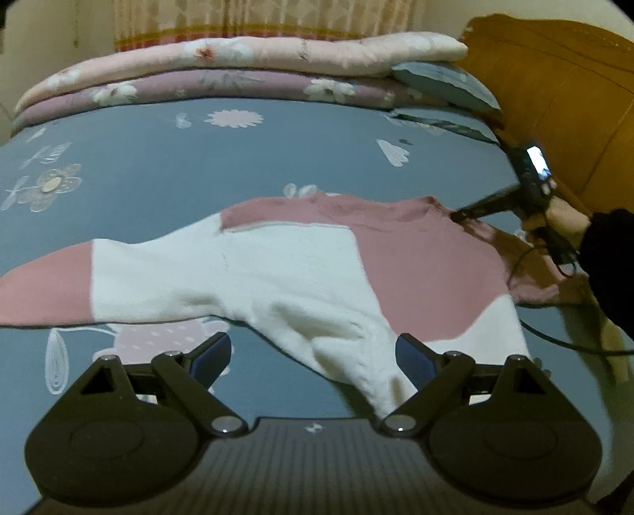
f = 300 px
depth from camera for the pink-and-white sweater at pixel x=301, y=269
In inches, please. 12.9
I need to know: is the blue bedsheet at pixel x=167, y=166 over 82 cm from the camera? No
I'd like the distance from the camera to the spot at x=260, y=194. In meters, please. 0.425
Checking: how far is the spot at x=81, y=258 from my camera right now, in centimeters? 28.9
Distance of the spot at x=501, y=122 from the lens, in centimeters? 83.1
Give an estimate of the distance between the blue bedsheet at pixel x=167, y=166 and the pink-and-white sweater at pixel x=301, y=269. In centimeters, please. 33.1
